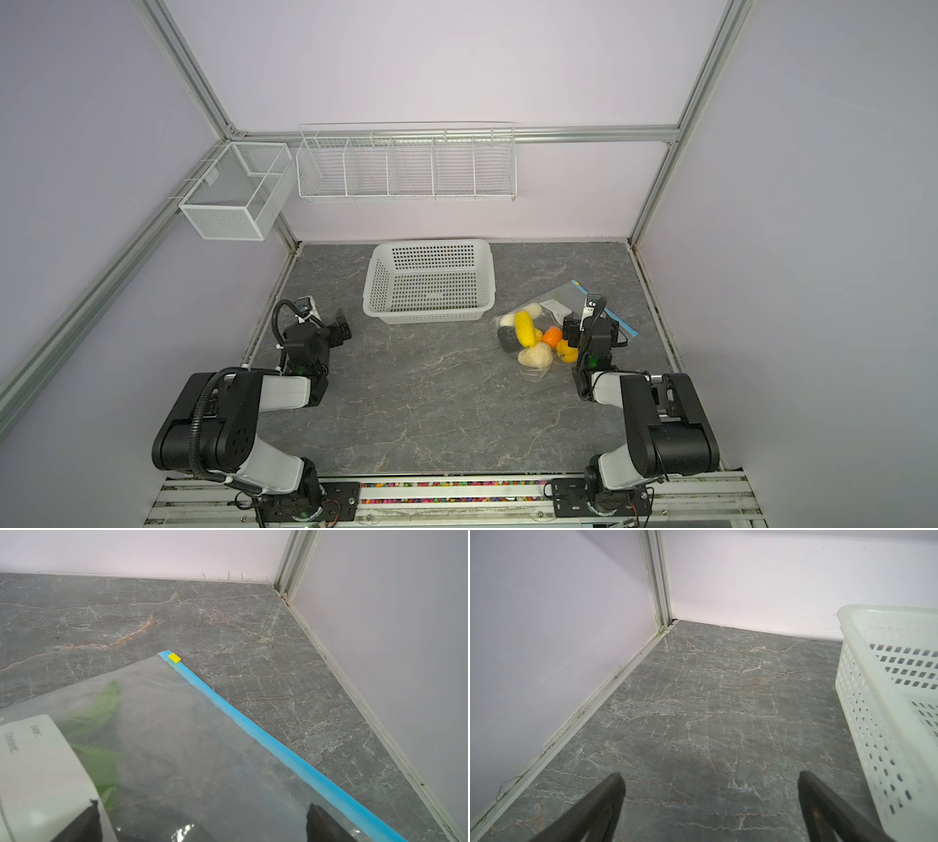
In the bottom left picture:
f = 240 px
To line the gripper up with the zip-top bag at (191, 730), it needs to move 0.8 centimeters left.
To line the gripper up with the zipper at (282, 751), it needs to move 7.4 centimeters right.
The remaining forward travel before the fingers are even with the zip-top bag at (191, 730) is 11.3 centimeters.
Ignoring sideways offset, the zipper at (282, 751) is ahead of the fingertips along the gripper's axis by 10.3 centimeters.
